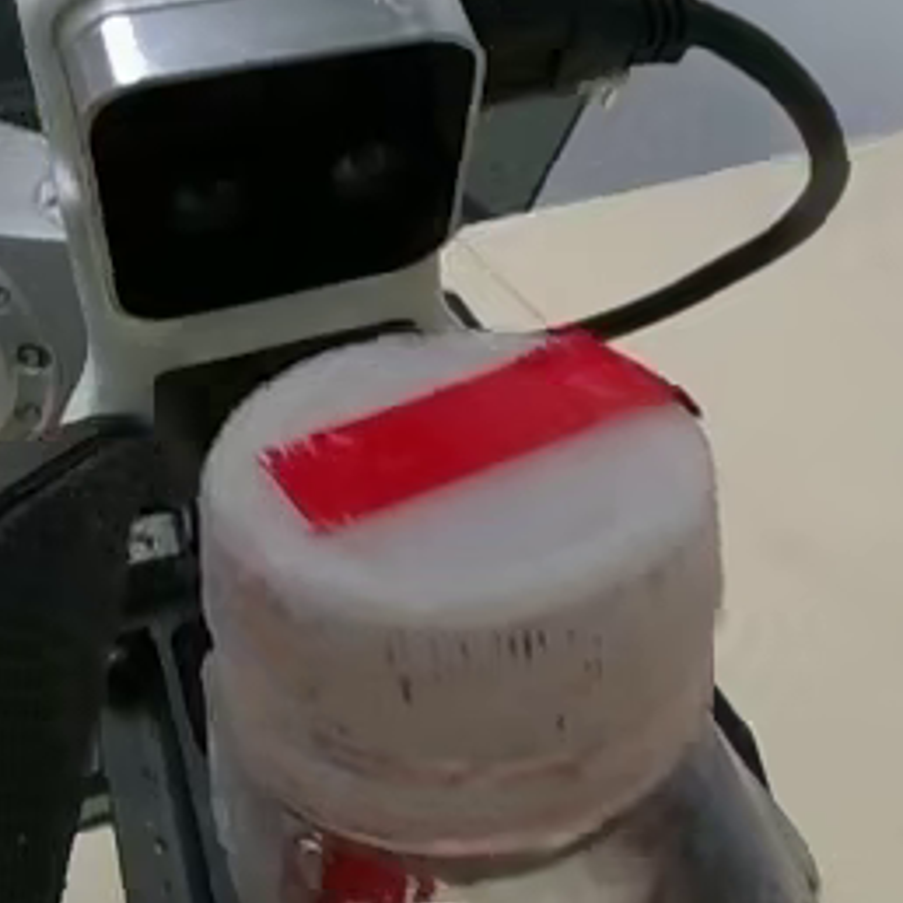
- Estimate how far from the lens the bottle is.
a) 9 centimeters
b) 5 centimeters
- a
- How long is the red label strip from one end to the other?
a) 1 centimeter
b) 3 centimeters
c) 12 centimeters
d) 6 centimeters
- b
- Quick one: depth of the red label strip?
a) 16 centimeters
b) 10 centimeters
- b
